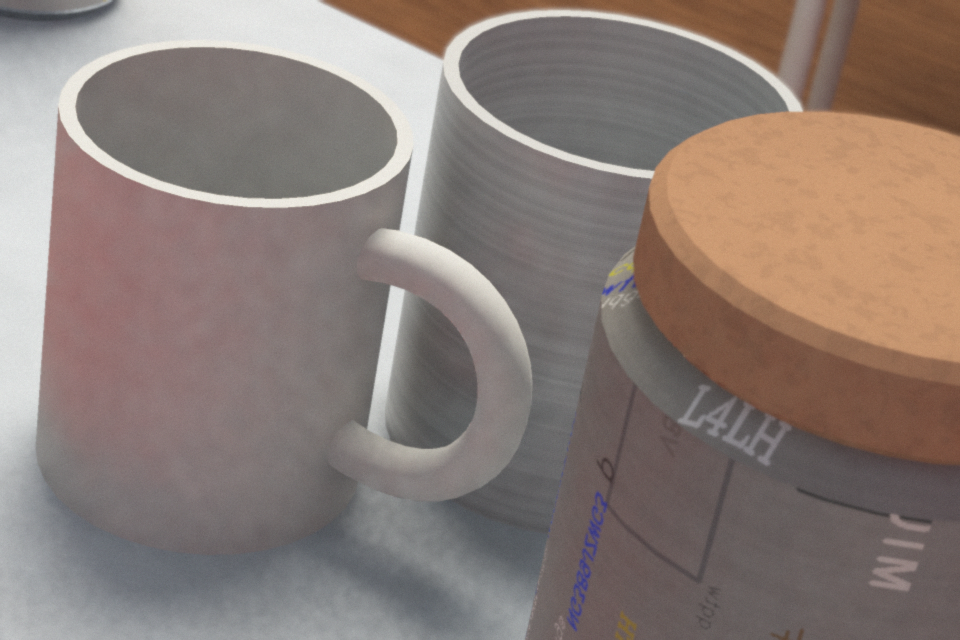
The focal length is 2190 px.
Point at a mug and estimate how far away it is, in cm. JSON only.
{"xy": [243, 302], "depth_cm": 39.0}
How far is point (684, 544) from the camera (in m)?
0.285
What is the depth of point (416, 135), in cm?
58.2
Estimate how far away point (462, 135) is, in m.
0.415
